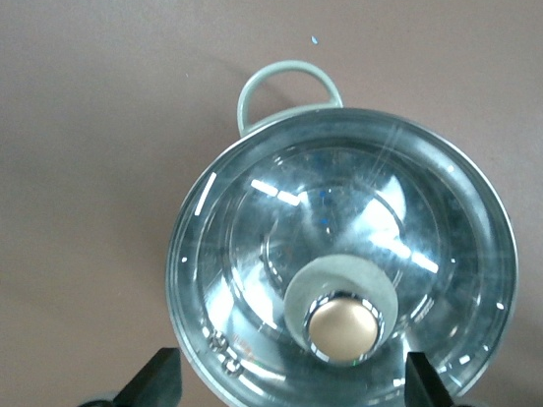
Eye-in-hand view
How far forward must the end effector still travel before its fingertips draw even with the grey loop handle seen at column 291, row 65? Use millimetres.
92 mm or so.
